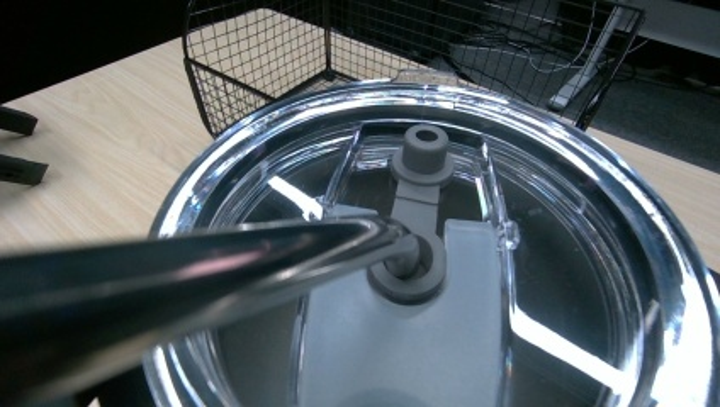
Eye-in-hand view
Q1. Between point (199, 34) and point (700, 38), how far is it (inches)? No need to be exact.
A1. 72 in

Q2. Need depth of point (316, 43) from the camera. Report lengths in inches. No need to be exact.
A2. 23 in

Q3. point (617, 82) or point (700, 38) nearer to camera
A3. Point (700, 38)

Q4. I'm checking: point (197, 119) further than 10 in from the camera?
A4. Yep

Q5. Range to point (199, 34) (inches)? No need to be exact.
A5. 23 in

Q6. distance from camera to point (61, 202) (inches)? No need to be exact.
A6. 14 in

